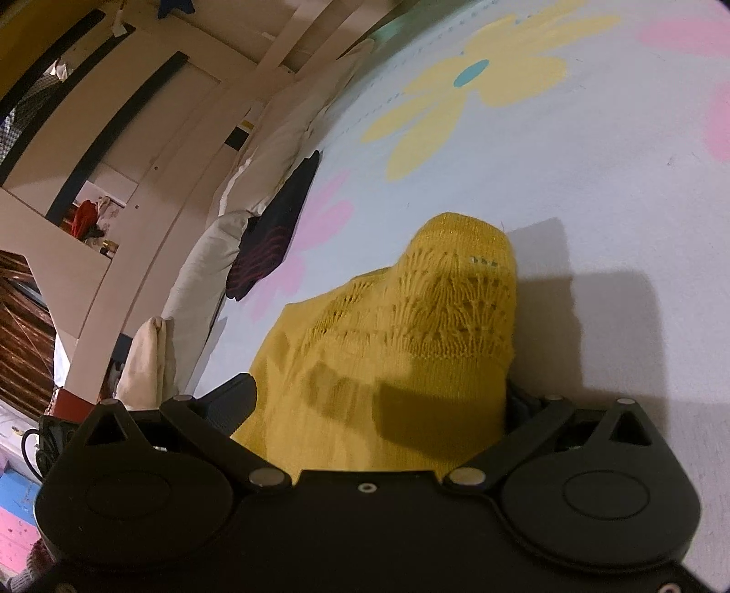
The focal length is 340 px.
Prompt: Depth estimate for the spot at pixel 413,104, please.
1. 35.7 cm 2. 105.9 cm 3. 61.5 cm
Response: 1.

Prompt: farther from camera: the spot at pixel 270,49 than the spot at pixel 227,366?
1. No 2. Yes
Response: 2.

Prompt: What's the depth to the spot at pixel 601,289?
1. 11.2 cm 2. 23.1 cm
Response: 1.

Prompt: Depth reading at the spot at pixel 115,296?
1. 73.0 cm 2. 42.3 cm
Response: 1.

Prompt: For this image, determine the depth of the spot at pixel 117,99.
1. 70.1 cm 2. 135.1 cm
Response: 1.

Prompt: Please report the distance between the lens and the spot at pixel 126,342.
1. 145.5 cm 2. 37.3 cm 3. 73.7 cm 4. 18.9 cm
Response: 3.

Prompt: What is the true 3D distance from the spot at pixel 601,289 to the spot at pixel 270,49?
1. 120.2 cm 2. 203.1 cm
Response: 1.

